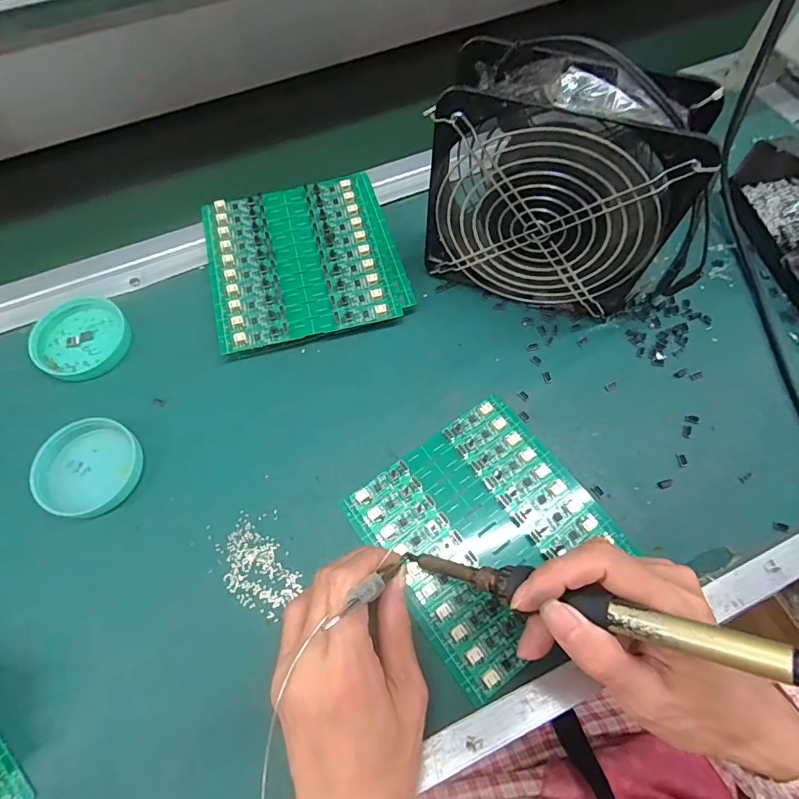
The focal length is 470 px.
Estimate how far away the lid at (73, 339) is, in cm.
34.8
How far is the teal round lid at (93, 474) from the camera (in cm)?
30.5
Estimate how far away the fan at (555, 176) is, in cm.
30.8
